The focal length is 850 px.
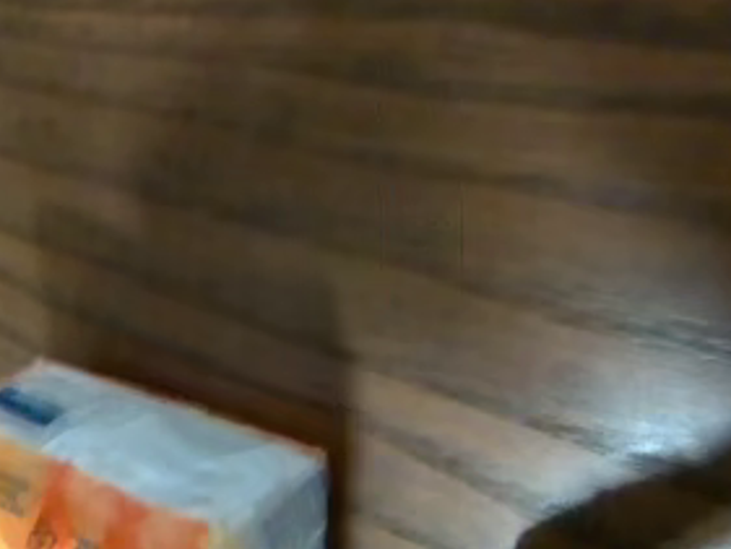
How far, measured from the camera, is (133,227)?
0.108 meters

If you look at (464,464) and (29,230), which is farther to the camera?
(29,230)

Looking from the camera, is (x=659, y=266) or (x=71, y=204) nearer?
(x=659, y=266)

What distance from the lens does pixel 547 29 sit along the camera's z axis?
0.077 meters

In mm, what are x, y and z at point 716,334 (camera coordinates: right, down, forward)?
(29, 5, 77)

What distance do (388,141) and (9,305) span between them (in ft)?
0.238

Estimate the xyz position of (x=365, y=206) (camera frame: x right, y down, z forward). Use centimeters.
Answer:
(0.0, -0.7, 9.0)

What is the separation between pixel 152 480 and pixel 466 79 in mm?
52

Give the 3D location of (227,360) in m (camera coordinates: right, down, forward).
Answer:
(-0.018, 0.011, 0.106)

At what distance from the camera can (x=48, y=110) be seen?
11.0cm

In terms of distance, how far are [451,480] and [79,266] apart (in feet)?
0.194

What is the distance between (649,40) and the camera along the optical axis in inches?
2.91

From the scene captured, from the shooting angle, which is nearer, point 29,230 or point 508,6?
point 508,6

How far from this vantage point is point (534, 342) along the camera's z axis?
8.6 centimetres

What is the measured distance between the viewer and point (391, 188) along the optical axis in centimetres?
8.8

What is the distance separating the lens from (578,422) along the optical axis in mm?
85

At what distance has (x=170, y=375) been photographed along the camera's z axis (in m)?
0.111

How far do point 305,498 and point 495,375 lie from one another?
0.026 metres

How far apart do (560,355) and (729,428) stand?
0.59 inches

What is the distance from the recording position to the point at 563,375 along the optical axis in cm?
8.5
